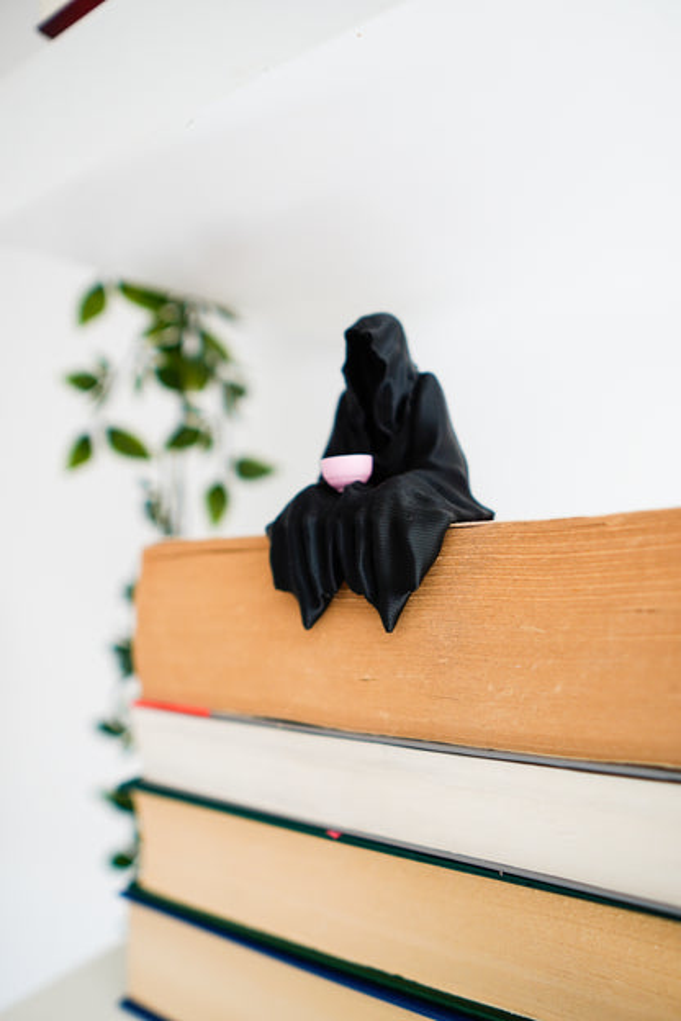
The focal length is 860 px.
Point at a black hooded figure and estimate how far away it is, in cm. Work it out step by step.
Position in the image: (395, 490)
Endpoints: (306, 627), (398, 323)
Size in pixels = √((398 - 306)² + (627 - 323)²) = 318 px
Real size ≈ 11.3 cm
Depth = focal length · real size / size in pixels = 860 · 11.3 / 318 = 30.6 cm
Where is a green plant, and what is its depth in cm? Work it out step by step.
Position in the image: (179, 449)
Endpoints: (125, 866), (174, 296)
Size in pixels = √((174 - 125)² + (866 - 296)²) = 572 px
Real size ≈ 35.3 cm
Depth = focal length · real size / size in pixels = 860 · 35.3 / 572 = 53.1 cm
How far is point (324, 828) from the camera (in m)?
0.316
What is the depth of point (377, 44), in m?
0.293
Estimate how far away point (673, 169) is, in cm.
35.0
